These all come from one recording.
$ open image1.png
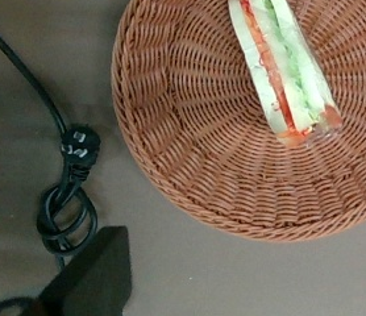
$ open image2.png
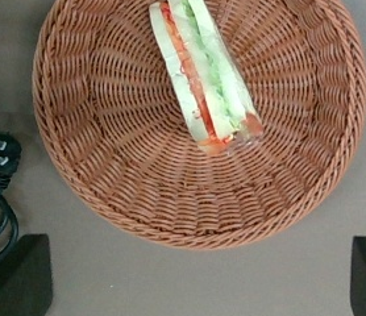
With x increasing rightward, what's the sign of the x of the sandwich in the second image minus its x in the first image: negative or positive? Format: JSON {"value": "negative"}
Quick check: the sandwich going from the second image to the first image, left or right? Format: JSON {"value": "right"}
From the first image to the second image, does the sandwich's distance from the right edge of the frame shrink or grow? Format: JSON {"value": "grow"}
